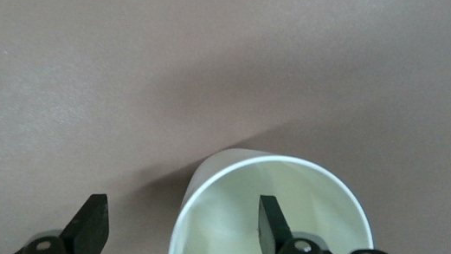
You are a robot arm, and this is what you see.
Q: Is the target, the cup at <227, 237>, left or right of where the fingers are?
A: For the cup at <227, 237>, it's right.
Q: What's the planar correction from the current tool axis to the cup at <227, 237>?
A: Go 25 millimeters right and 29 millimeters down.
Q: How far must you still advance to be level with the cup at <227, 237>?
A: 36 millimeters along the approach axis.
